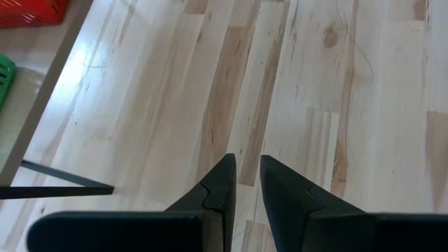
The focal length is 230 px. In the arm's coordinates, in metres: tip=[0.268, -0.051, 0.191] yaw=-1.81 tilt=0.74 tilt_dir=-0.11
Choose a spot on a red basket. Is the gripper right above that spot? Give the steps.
Red basket: pixel (22, 12)
Spot straight below the gripper: (252, 198)
Error right in the picture: about -0.192 m
Error up in the picture: about 0.146 m
Picture right, in the arm's axes = (cos(yaw), sin(yaw)) = (cos(-1.81), sin(-1.81)) = (-0.237, -0.972)
Picture up, in the arm's axes = (-sin(yaw), cos(yaw)) = (0.972, -0.237)
Move = error right * picture right + error up * picture up = -0.192 * (-0.237, -0.972) + 0.146 * (0.972, -0.237) = (0.187, 0.152) m
Goal = tip + move = (0.268, -0.051) + (0.187, 0.152) = (0.455, 0.101) m
Length of the move = sqrt(0.187^2 + 0.152^2) = 0.241 m
Lined up (within 0.02 m)? 0.241 >= 0.02, so no
